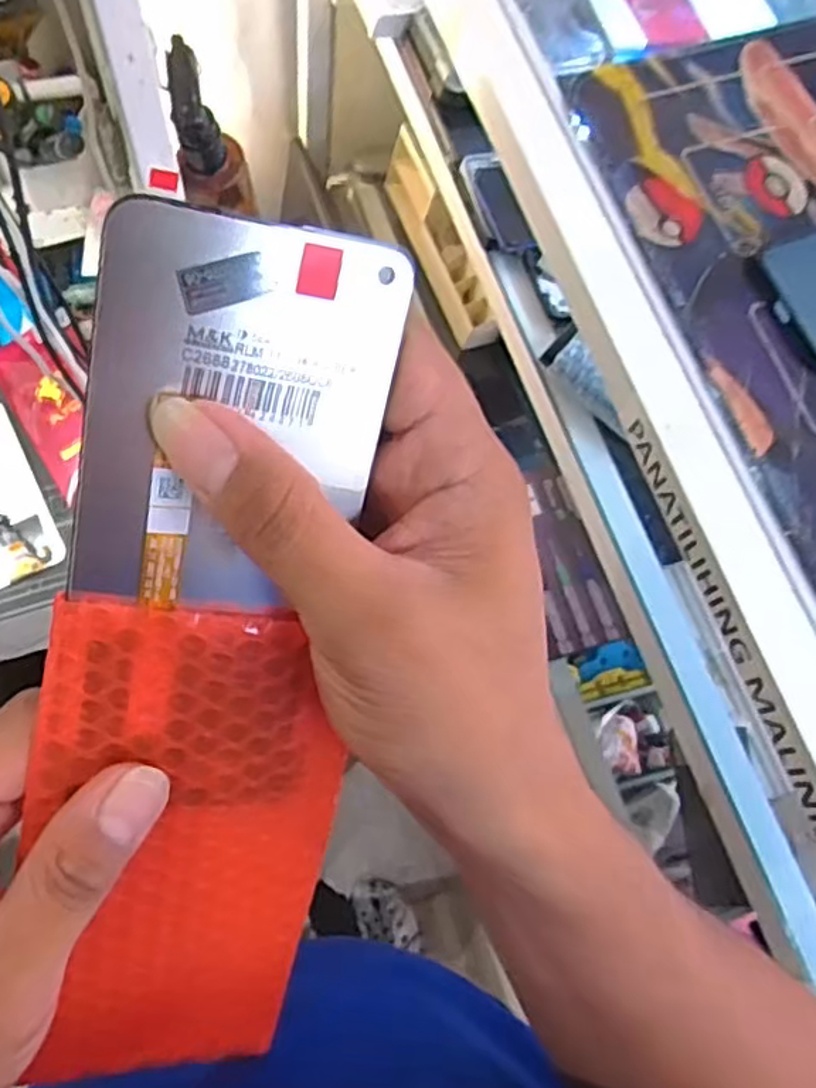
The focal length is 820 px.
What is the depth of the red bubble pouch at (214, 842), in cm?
24.2
